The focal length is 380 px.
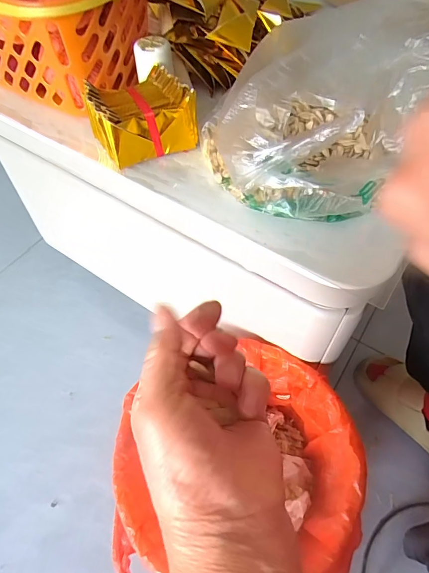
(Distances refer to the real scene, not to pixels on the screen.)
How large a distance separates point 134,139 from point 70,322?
1.768ft

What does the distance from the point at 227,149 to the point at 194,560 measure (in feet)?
0.977

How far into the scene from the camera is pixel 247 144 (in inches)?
12.99

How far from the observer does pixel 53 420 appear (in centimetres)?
72.8

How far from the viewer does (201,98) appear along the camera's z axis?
56.6 cm

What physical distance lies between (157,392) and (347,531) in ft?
1.136

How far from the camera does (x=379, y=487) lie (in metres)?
0.689

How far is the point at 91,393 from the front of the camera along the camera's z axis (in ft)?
2.486

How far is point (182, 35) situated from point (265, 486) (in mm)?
610

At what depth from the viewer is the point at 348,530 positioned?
0.402 meters

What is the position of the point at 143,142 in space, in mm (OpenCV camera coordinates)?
(-84, -170, 454)

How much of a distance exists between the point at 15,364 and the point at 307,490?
624 millimetres

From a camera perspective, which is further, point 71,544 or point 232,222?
point 71,544

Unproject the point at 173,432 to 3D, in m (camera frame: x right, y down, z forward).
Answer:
(-0.018, 0.065, 0.170)

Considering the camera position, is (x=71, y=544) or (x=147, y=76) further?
(x=71, y=544)

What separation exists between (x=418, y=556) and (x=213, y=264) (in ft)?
1.506

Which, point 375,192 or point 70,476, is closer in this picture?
point 375,192

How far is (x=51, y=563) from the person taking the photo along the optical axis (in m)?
0.597

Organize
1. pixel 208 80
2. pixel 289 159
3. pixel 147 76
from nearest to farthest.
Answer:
pixel 289 159, pixel 147 76, pixel 208 80

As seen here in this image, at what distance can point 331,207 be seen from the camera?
1.215ft

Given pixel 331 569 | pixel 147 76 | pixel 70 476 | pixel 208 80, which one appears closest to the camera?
pixel 331 569

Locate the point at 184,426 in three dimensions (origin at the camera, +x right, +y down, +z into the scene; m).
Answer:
(-0.014, 0.063, 0.174)

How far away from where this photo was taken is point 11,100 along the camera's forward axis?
563mm
